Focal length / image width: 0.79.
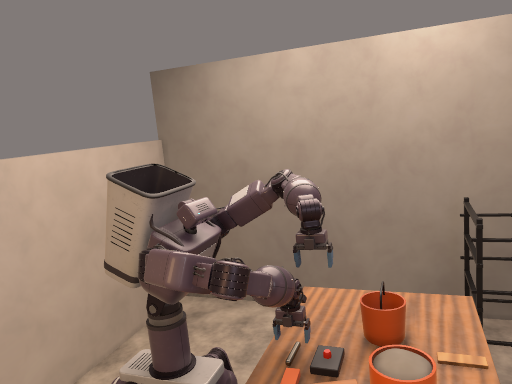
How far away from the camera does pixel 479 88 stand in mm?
2726

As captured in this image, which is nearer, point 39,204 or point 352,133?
point 39,204

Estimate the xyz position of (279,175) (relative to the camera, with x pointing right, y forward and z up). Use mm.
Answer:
(92, 1596, 65)

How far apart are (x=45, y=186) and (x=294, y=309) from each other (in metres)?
1.886

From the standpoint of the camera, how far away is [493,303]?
2.949 m

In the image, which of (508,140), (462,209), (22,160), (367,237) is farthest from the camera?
(367,237)

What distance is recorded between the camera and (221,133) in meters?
3.453

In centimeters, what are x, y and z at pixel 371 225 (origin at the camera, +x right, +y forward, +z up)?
(89.7, 315.3, -26.0)

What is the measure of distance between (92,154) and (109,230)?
1.560m

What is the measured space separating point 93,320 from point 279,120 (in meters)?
2.024

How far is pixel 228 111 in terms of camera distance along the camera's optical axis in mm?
3393

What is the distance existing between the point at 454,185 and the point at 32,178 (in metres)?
2.786

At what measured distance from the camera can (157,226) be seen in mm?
1507

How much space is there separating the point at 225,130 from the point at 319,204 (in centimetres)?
228.5

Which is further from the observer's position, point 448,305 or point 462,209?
point 462,209

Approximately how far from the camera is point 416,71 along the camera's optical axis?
9.317 feet

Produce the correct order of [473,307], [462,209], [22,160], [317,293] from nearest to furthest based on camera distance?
[473,307], [317,293], [22,160], [462,209]

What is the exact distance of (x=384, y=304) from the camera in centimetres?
149.6

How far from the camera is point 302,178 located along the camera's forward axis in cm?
141.2

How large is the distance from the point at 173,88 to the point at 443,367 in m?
2.994

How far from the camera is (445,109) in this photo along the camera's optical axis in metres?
2.821

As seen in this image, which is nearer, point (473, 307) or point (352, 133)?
point (473, 307)

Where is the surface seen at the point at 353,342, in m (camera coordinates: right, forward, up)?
(0.344, 1.433, -0.531)
